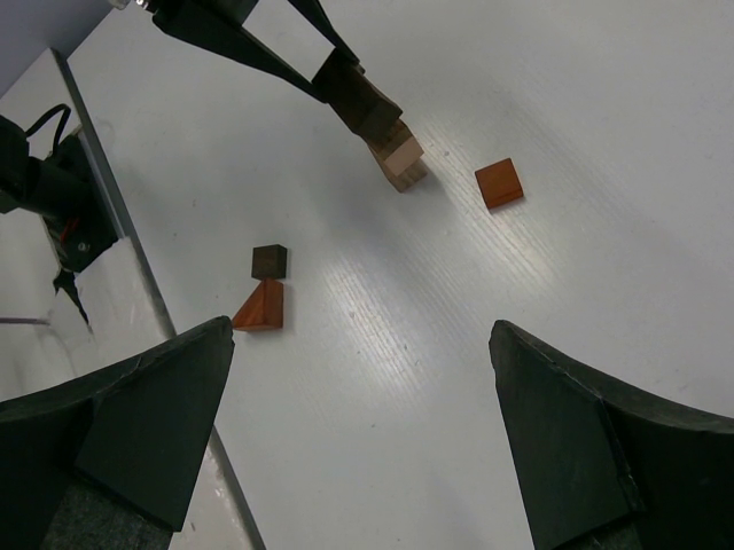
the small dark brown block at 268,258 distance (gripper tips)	28.9 cm
